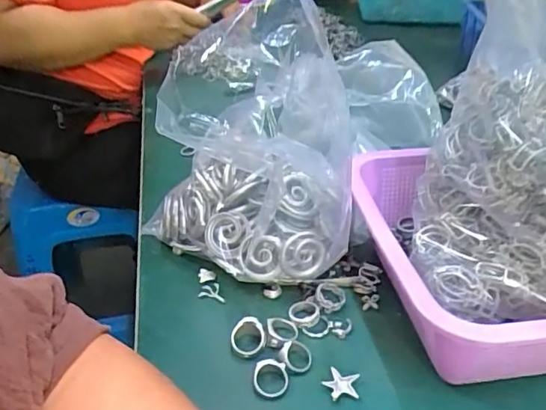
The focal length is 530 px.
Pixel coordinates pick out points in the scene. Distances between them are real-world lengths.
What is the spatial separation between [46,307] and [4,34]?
540 millimetres

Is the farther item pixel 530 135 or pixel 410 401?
pixel 410 401

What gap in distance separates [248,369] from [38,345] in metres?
0.149

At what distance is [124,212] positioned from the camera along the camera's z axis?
3.167 feet

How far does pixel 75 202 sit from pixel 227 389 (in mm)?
702

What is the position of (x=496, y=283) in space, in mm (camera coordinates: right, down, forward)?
(142, 50, 335)

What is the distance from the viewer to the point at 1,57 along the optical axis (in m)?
0.696

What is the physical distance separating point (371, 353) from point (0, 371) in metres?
0.240

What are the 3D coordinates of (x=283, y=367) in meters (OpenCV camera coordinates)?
(0.007, 0.110, 0.356)

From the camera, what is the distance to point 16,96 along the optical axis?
81.0 centimetres

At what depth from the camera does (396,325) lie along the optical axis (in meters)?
0.399

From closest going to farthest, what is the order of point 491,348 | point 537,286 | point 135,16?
point 491,348
point 537,286
point 135,16

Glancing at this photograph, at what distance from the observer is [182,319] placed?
0.400 m

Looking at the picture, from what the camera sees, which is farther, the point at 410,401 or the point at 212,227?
the point at 212,227

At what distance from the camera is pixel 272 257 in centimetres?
41.5

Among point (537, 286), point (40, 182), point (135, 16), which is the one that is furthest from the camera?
point (40, 182)

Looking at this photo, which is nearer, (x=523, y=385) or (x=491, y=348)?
(x=491, y=348)

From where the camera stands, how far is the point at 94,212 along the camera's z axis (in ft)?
3.206

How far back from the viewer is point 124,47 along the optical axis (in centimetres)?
80.7

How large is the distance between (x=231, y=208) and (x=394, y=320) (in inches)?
6.06

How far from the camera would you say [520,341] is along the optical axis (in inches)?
11.30

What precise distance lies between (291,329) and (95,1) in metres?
0.575

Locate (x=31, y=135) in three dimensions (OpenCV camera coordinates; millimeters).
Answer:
(-392, -113, 853)
